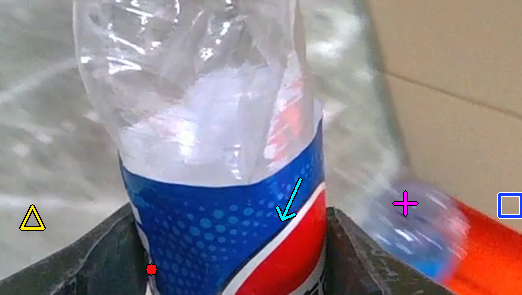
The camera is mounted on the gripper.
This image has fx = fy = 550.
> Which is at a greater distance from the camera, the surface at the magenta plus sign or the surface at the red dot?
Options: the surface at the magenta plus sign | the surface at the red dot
the surface at the magenta plus sign
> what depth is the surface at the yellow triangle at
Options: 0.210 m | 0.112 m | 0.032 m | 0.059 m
0.210 m
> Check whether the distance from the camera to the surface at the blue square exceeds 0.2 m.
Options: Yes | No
Yes
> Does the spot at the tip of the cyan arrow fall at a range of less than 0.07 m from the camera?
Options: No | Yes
No
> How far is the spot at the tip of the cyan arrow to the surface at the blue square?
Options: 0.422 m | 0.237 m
0.237 m
